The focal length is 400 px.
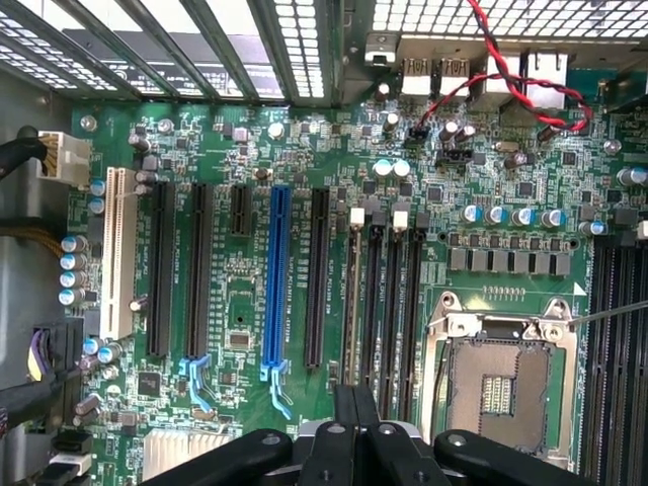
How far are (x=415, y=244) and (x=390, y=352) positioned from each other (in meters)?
0.057

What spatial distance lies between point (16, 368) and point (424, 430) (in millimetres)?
205

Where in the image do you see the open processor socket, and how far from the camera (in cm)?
(501, 375), 20.4 cm

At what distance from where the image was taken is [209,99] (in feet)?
0.677

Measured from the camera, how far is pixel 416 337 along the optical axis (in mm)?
206

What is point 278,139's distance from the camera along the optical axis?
20.9 centimetres

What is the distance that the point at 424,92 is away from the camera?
7.47 inches

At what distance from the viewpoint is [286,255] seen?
0.674 feet

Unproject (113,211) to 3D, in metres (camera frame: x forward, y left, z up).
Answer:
(0.197, 0.104, 0.018)

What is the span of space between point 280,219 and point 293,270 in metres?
0.028

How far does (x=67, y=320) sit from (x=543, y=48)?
0.263m

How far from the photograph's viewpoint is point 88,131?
0.691 ft

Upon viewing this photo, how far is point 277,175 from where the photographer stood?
20.9 cm

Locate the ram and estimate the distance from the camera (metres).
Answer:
(352, 304), 0.207 metres

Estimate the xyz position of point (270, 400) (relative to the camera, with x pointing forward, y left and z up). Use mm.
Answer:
(210, 28, -81)

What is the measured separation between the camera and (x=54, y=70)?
17.7cm
